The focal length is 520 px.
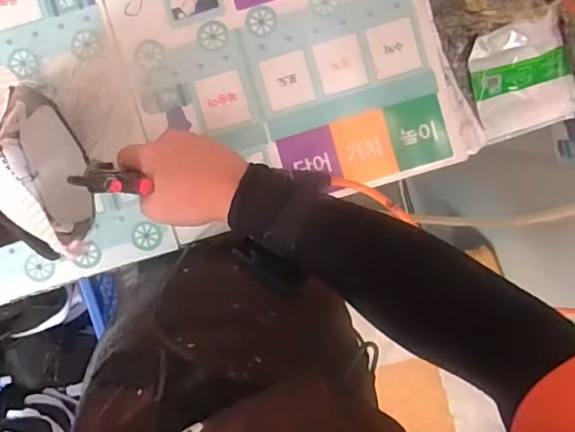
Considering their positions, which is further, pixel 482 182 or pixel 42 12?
pixel 482 182

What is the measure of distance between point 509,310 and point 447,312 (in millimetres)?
72

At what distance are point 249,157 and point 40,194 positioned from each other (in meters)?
0.272

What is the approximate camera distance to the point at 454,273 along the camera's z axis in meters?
0.623

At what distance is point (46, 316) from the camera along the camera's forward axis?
1.172 meters

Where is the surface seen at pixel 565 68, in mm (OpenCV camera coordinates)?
(358, -197, 718)

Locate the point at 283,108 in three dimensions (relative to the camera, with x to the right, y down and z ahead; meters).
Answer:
(-0.006, -0.140, 0.662)

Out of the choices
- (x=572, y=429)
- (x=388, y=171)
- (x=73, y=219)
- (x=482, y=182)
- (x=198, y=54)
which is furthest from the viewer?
(x=482, y=182)

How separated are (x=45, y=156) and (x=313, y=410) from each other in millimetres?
477

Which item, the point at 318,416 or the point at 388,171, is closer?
the point at 318,416

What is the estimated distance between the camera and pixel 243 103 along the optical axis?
652 mm

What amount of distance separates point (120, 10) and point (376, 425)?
0.529 m

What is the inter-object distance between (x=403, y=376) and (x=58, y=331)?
81.7 cm

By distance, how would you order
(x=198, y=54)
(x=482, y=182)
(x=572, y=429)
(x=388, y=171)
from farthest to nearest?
1. (x=482, y=182)
2. (x=388, y=171)
3. (x=198, y=54)
4. (x=572, y=429)

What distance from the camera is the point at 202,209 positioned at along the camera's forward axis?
1.432 ft

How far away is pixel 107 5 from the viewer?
0.600m

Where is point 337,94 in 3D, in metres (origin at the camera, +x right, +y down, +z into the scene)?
(0.063, -0.159, 0.673)

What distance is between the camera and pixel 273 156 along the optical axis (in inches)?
26.46

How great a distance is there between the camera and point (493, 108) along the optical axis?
71.2cm

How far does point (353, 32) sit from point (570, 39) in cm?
28.2

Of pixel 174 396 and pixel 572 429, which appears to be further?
pixel 174 396

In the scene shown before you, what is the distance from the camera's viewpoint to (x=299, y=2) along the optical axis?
0.645 m

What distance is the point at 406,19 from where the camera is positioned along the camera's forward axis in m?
0.667
